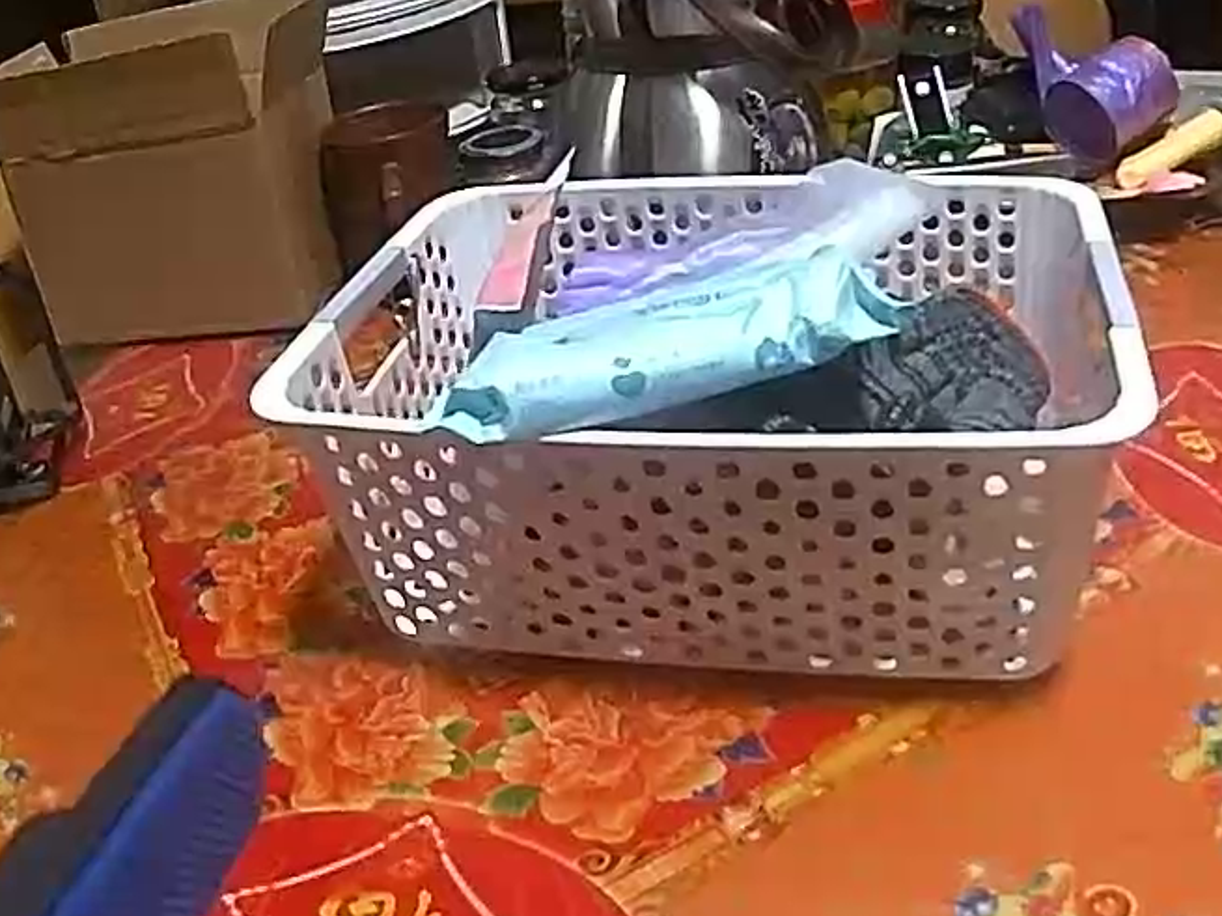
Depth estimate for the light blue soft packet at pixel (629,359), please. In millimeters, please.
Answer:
343
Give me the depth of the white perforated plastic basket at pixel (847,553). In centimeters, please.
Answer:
35.9
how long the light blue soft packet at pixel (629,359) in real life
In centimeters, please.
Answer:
14.3
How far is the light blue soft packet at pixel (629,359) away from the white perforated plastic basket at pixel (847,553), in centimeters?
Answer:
9.2
